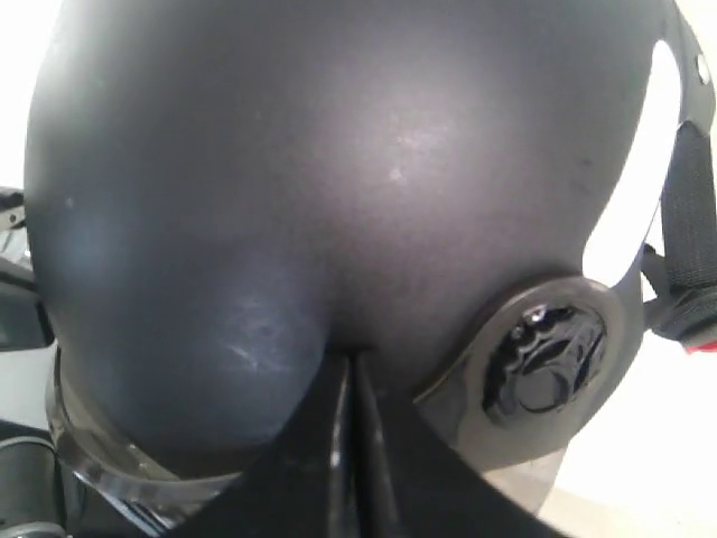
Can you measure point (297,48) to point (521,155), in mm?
50

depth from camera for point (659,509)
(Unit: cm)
36.0

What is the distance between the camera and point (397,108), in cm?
10.6

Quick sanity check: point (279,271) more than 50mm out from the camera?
Yes

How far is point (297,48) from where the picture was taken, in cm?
10.2

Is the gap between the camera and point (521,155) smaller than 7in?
Yes

